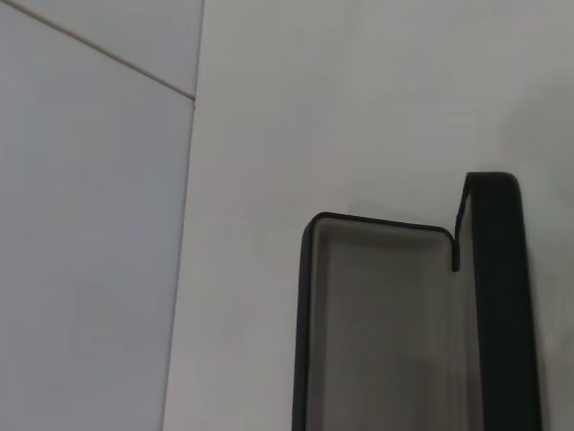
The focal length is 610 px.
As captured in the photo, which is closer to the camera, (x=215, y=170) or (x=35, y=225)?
(x=35, y=225)

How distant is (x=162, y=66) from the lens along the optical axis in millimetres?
410

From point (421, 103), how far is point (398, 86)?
1.9 cm

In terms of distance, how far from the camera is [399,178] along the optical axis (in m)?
0.297

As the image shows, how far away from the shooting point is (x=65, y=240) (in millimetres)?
332

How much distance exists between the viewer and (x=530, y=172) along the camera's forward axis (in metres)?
0.252

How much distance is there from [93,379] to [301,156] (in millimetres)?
165

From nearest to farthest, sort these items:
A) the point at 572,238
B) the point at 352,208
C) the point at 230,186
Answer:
the point at 572,238, the point at 352,208, the point at 230,186

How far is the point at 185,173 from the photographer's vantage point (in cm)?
40.4

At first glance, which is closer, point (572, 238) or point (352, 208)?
point (572, 238)

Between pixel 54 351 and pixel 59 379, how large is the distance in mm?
14

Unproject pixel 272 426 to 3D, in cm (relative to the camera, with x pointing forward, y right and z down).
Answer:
(31.0, -0.7, 10.6)

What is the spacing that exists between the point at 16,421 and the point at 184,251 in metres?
0.136

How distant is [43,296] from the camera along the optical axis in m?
0.317

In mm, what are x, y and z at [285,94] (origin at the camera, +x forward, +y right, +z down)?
(375, -1, -74)

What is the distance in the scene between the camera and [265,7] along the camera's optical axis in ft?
1.377

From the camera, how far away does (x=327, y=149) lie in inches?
13.23
